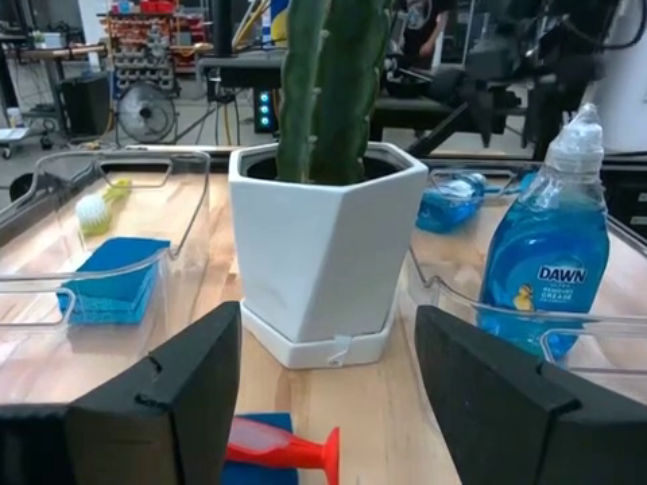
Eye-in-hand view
The distance separating the white pot at (322, 243) from the fingertips is 16.5cm.
